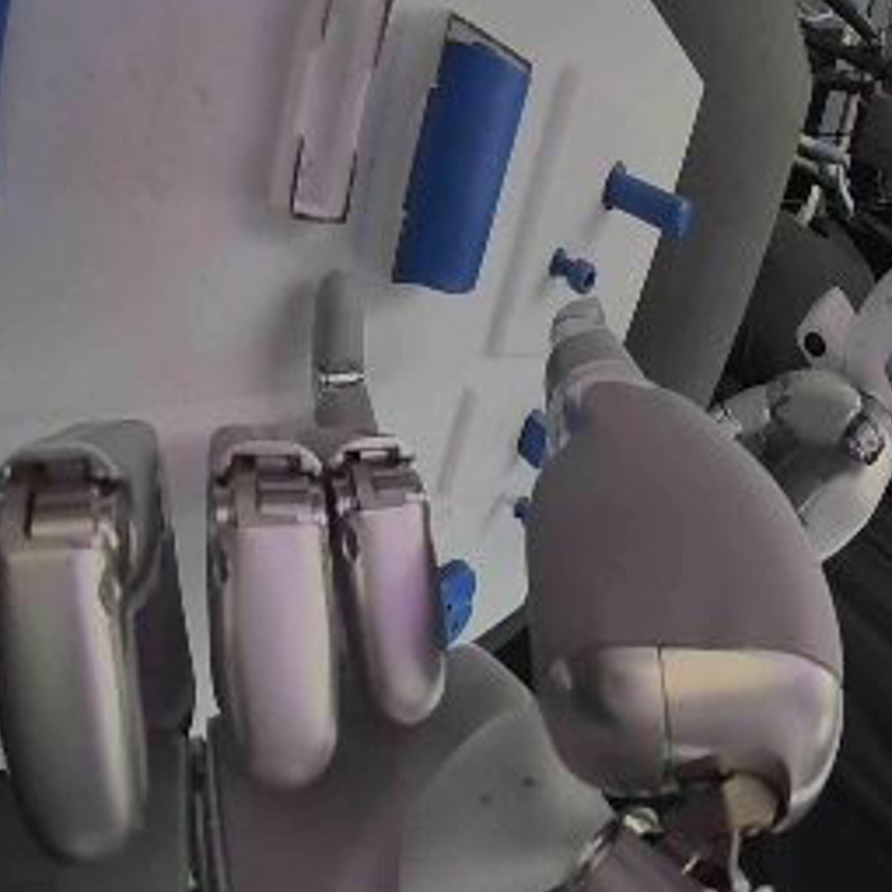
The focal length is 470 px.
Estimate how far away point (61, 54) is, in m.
0.074
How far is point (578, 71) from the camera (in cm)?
18.2
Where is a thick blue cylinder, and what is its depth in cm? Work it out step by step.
Position in the image: (473, 117)
Opposite edges: (417, 156), (501, 178)
Apparent size = √((501 − 417)² + (178 − 156)²) = 87 px
Real size ≈ 2.5 cm
Distance from the camera = focal length × real size / apparent size = 470 × 2.5 / 87 = 13.5 cm
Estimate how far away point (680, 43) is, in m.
0.243
